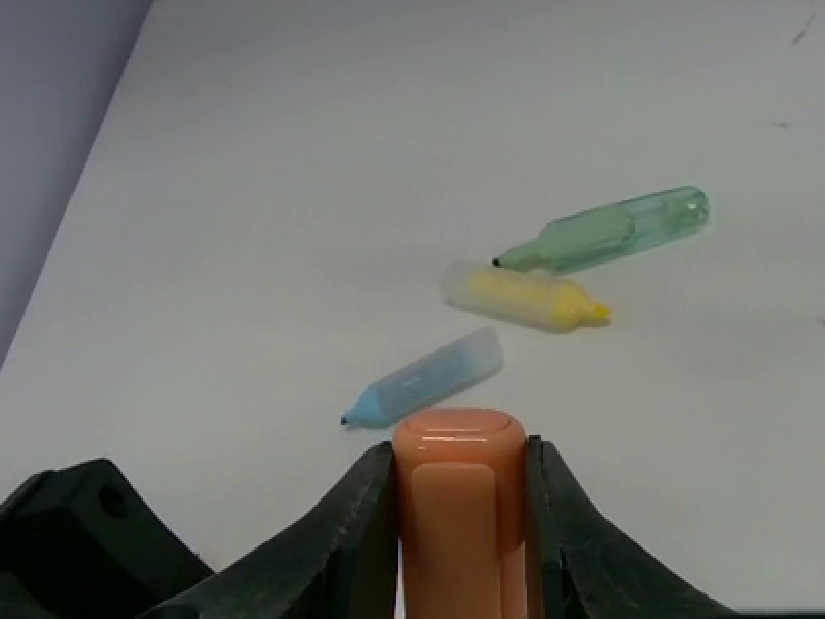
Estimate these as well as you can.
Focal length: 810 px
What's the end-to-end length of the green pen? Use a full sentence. At full length, the green pen measures close to 11.4 cm.
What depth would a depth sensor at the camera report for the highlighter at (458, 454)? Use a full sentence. The highlighter at (458, 454) appears at a camera distance of 13.5 cm.
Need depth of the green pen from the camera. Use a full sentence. The distance between the lens and the green pen is 40.2 cm.
